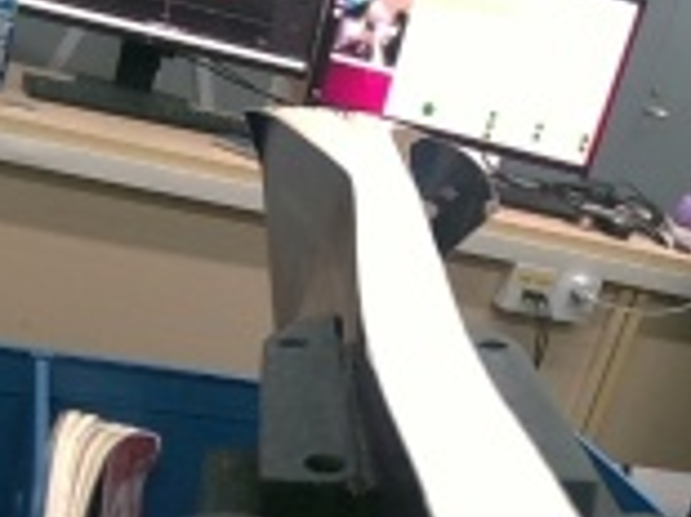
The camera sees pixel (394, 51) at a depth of 6.2 feet.
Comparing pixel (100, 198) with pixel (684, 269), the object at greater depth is pixel (684, 269).
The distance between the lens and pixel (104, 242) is 4.7 feet.
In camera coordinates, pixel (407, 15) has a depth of 6.2 feet.
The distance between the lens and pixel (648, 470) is 6.3 feet.
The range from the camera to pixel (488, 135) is 6.5 feet.
